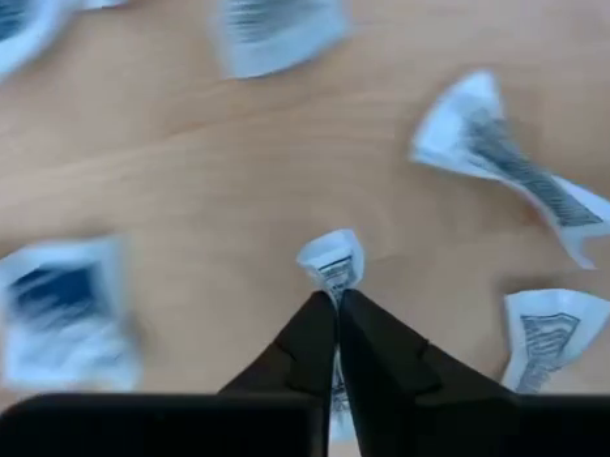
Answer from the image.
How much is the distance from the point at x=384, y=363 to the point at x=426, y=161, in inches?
Straight line: 2.6 in.
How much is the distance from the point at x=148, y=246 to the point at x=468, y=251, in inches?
Straight line: 3.7 in.
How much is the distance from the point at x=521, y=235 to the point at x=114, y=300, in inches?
Straight line: 4.8 in.
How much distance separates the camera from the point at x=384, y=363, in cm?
It's about 6.7 cm away.
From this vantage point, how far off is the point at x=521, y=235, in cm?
The depth is 12.6 cm.
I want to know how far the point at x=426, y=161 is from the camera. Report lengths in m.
The camera is 0.116 m from the point at x=426, y=161.
